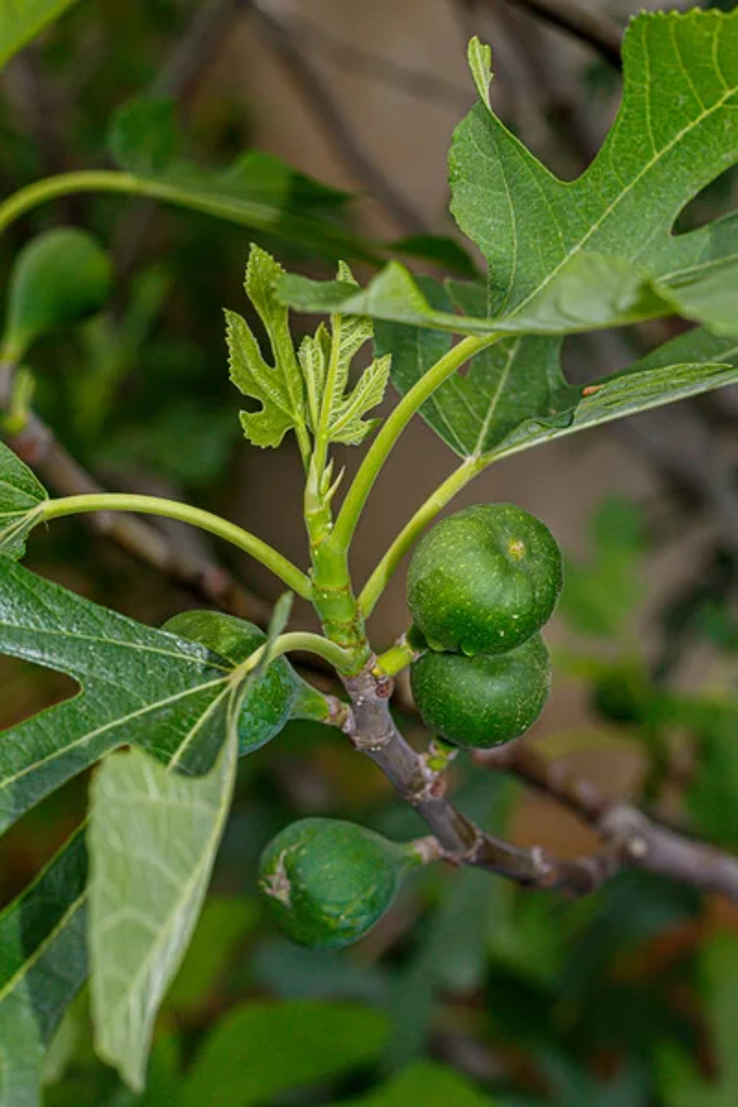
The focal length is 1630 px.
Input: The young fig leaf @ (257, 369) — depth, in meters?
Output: Depth: 0.391m.
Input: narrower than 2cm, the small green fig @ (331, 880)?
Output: no
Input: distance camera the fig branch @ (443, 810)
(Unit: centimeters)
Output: Somewhere near 44.2cm.
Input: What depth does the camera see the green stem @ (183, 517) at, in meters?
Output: I'd estimate 0.392m.
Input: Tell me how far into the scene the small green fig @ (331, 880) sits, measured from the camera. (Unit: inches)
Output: That's 17.1in.
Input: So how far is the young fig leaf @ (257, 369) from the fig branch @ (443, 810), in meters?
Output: Close to 0.133m.
